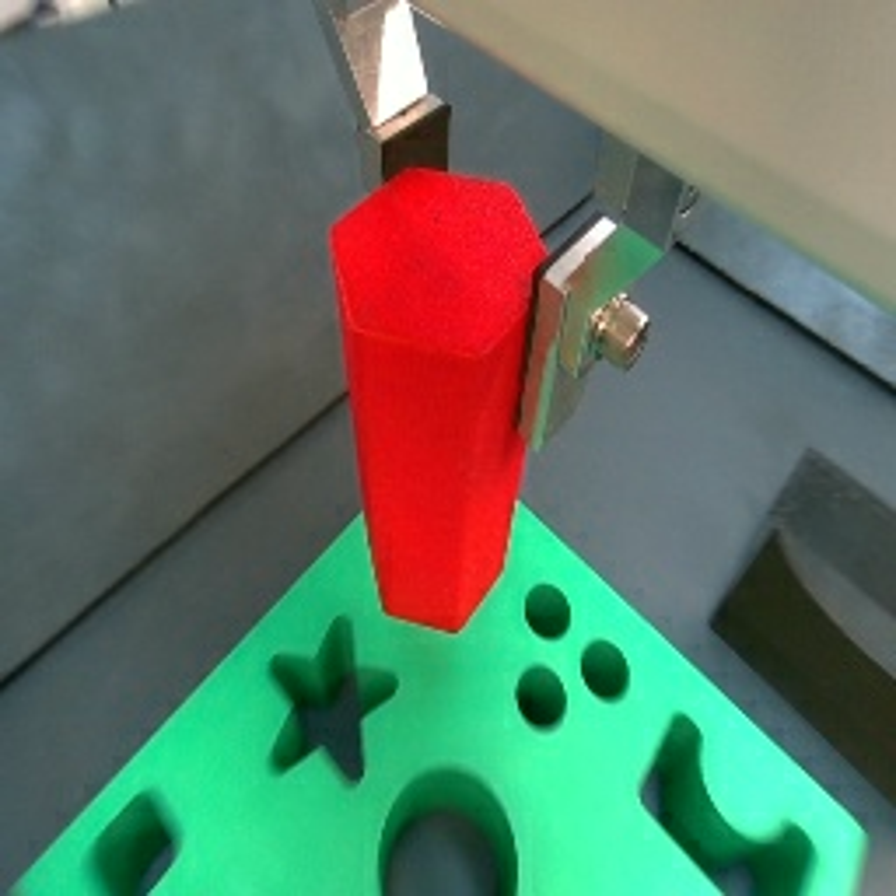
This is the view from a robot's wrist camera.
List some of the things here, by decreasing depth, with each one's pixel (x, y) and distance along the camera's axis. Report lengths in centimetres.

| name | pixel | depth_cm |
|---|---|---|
| black block | [813, 610] | 25.7 |
| green shape sorter board | [589, 757] | 22.5 |

